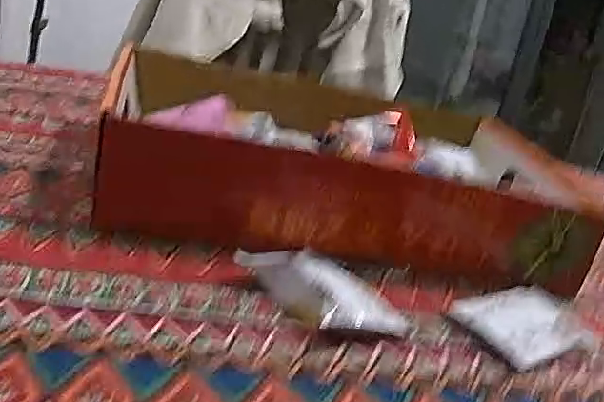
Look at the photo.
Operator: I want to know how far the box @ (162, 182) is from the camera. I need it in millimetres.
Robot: 376
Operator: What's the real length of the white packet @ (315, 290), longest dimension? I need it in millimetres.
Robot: 88
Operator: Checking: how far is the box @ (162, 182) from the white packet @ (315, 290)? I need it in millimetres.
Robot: 104
